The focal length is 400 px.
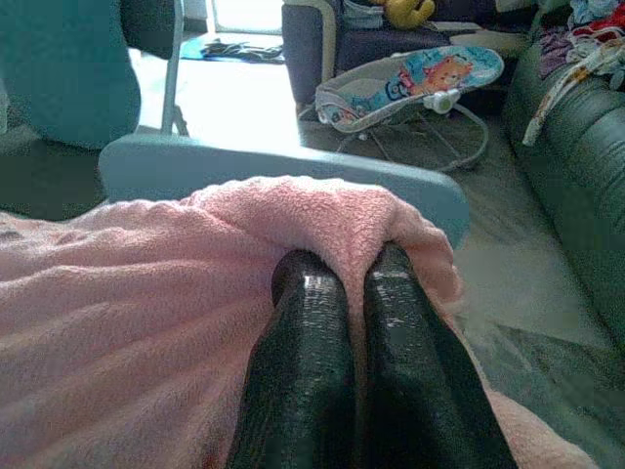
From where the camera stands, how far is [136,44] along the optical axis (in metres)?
0.702

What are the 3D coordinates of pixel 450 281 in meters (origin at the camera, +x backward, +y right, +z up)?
(-0.116, 0.040, -0.015)

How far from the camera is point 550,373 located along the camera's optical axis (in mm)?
870

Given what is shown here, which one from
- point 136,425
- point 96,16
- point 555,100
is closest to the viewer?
point 136,425

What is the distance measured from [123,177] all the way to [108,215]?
26.0 cm

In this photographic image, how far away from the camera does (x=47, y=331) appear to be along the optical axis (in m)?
0.097

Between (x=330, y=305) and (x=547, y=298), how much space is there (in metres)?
1.122

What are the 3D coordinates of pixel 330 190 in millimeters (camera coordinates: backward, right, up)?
(-96, 4, 10)

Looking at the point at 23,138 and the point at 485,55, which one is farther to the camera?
the point at 485,55

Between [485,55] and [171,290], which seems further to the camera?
[485,55]

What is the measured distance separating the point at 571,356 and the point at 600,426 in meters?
0.147

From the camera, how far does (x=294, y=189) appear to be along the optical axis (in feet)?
0.328

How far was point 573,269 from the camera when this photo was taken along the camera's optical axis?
1.029 m

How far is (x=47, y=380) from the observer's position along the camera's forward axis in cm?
9.0

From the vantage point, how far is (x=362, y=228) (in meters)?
0.083

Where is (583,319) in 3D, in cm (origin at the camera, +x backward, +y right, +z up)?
(-96.4, 66.6, -21.4)

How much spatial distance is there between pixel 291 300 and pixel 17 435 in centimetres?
6.9

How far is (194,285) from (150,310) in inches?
0.48

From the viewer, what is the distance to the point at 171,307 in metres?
0.101

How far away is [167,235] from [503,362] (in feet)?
3.107

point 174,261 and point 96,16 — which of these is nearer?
point 174,261

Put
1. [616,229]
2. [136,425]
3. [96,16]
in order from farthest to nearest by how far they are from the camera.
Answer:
[616,229], [96,16], [136,425]

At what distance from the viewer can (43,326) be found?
9.9cm
